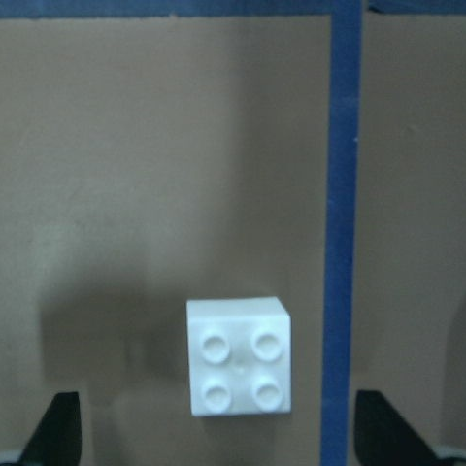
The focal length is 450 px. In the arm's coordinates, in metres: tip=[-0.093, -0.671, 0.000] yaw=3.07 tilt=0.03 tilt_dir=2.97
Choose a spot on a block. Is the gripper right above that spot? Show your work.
Block: pixel (240, 357)
Going straight down, the gripper lands at: (219, 396)
Error right in the image ~ 0.006 m
Error up in the image ~ 0.018 m
Image right, in the arm's axes = (cos(yaw), sin(yaw)) = (cos(3.07), sin(3.07)) = (-0.997, 0.072)
Image up, in the arm's axes = (-sin(yaw), cos(yaw)) = (-0.072, -0.997)
Move = error right * image right + error up * image up = 0.006 * (-0.997, 0.072) + 0.018 * (-0.072, -0.997) = (-0.007, -0.018) m
New position = tip + move = (-0.093, -0.671) + (-0.007, -0.018) = (-0.100, -0.689) m
Distance to move = sqrt((-0.007)**2 + (-0.018)**2) = 0.019 m
Lined up (within 0.02 m)? 0.019 < 0.02, so yes
